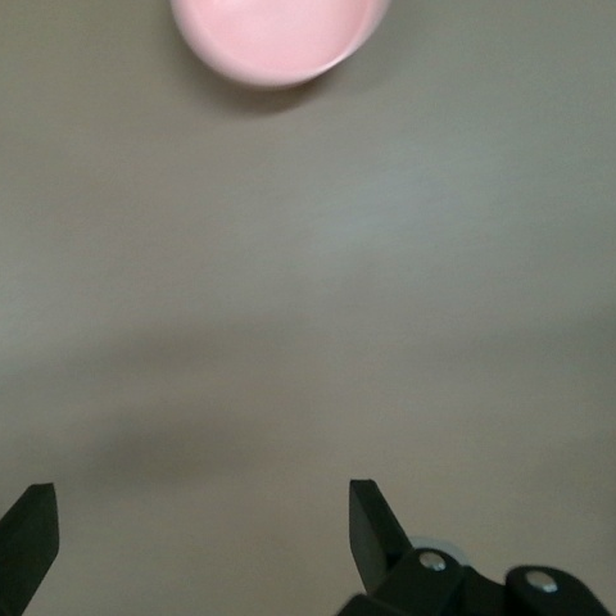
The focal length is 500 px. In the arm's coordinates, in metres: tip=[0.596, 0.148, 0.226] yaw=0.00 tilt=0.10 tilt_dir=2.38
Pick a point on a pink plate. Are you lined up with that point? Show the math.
Pink plate: pixel (266, 44)
Spot straight below the gripper: (241, 371)
Gap right in the picture ≈ 0.024 m
Gap up in the picture ≈ 0.244 m
Picture right, in the arm's axes = (cos(yaw), sin(yaw)) = (cos(0.00), sin(0.00)) = (1.000, 0.000)
Picture up, in the arm's axes = (-sin(yaw), cos(yaw)) = (0.000, 1.000)
Move = gap right × picture right + gap up × picture up = 0.024 × (1.000, 0.000) + 0.244 × (0.000, 1.000) = (0.024, 0.244) m
Goal = tip + move = (0.596, 0.148) + (0.024, 0.244) = (0.620, 0.392) m
Length of the move = √(0.024² + 0.244²) = 0.245 m
Lined up (within 0.02 m)? 0.245 ≥ 0.02, so no
